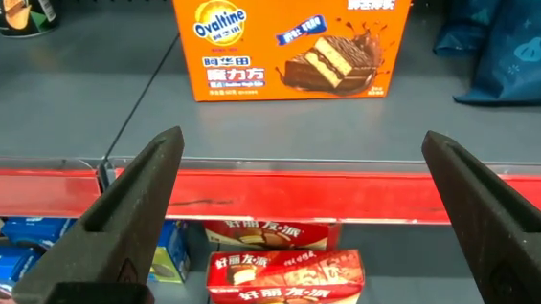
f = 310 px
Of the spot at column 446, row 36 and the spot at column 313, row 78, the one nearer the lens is the spot at column 313, row 78.
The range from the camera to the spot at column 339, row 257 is 48.4 centimetres.
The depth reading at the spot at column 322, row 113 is 26.4 centimetres.
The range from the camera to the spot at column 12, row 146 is 25.4 centimetres.
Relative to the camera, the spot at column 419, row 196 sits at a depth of 22.1 centimetres.
